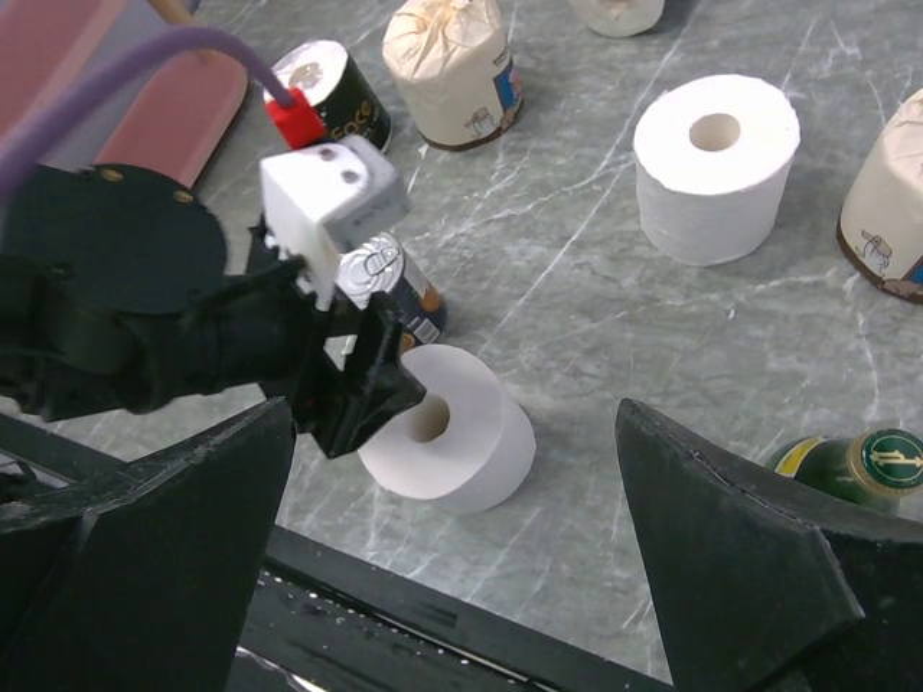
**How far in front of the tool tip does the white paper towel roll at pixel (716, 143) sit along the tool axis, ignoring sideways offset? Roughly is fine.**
Around 312 millimeters.

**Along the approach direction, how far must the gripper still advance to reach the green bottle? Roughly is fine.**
Around 30 millimeters.

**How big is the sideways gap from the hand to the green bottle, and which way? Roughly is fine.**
Right 174 millimeters.

